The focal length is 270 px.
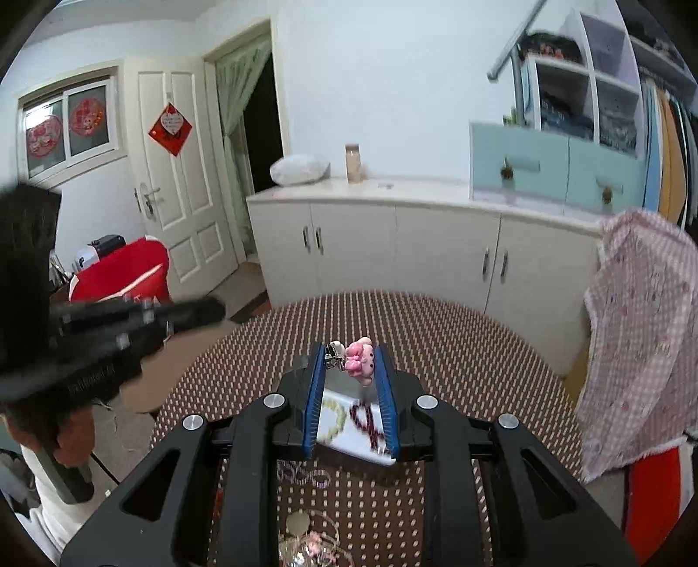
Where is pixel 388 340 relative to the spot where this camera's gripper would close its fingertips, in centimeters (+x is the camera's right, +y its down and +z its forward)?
(6.0, 4.8, 27.2)

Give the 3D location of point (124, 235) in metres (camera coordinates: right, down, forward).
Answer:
(-1.352, -0.297, 1.189)

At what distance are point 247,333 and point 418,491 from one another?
0.361 metres

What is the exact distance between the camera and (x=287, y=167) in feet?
4.352

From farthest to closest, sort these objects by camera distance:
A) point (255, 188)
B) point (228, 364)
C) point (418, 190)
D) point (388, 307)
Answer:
point (255, 188)
point (418, 190)
point (388, 307)
point (228, 364)

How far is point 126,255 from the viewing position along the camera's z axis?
747 millimetres

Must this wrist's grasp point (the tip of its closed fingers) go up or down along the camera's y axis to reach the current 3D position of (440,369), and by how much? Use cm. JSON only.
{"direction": "down", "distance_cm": 7.9}

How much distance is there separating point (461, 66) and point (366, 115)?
22.53 inches

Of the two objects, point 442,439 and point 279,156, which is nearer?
point 442,439

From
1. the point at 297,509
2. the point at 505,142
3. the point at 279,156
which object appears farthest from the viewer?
the point at 279,156

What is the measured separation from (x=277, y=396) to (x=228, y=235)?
2.371 meters

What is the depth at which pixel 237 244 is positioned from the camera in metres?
2.285

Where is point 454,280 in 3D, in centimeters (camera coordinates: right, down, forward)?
(39.6, -1.4, 95.1)

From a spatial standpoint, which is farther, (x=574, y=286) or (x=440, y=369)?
(x=574, y=286)

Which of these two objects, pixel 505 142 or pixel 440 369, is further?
pixel 505 142

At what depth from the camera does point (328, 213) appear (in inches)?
41.96

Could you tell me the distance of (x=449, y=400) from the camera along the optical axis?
0.952 ft

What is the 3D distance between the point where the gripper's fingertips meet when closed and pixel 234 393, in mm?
278

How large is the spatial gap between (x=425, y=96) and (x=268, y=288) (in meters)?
1.320

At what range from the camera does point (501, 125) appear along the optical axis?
680 mm

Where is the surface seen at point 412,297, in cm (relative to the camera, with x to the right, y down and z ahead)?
(11.9, 2.4, 49.2)

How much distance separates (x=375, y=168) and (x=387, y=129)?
23.1 cm

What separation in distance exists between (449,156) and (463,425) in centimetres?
135.5

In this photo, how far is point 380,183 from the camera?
1.215 meters

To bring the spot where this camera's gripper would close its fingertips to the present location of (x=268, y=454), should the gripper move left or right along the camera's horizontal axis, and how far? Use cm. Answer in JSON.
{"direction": "left", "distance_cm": 2.2}

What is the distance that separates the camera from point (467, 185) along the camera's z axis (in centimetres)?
112.7

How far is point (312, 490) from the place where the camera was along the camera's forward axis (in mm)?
211
